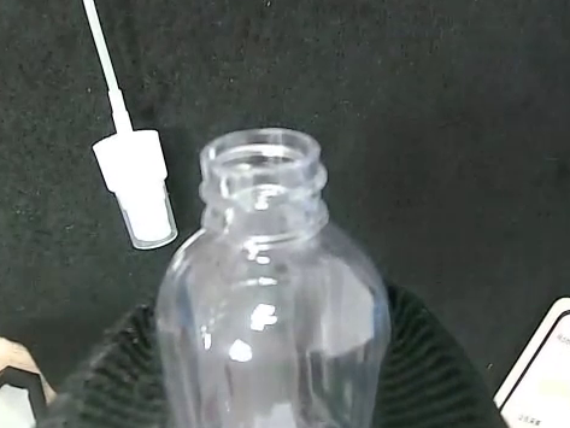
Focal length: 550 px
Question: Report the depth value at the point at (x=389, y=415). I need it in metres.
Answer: Close to 0.09 metres.

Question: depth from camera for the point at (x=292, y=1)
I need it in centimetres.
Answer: Around 21 centimetres.

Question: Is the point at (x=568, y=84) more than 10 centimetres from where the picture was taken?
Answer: yep

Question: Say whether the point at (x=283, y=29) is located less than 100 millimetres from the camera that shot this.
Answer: nope

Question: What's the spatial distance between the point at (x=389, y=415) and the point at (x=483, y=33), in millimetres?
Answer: Just about 183 millimetres.

